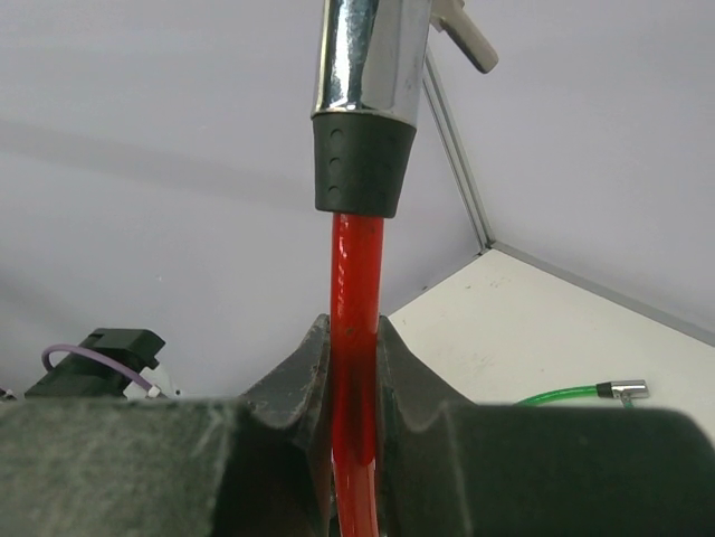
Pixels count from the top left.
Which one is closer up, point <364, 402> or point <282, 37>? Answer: point <364, 402>
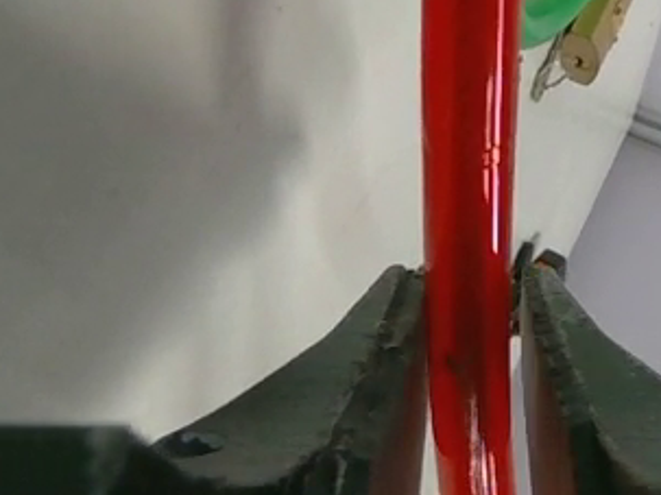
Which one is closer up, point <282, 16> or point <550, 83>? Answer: point <282, 16>
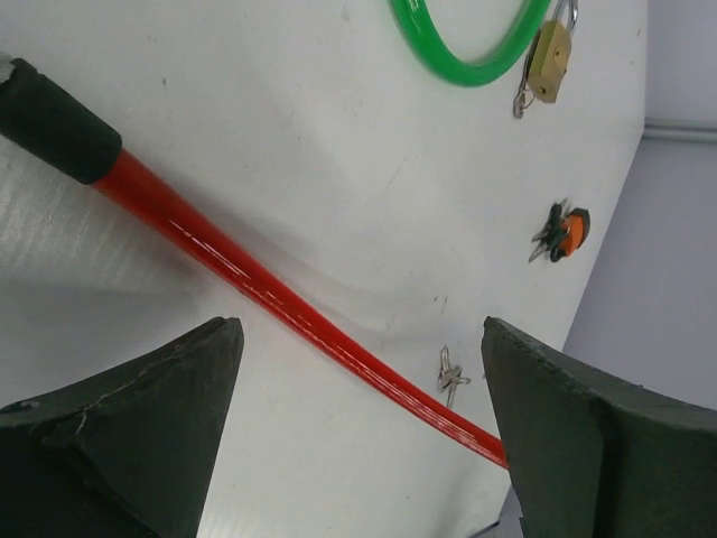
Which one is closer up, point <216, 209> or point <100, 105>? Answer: point <100, 105>
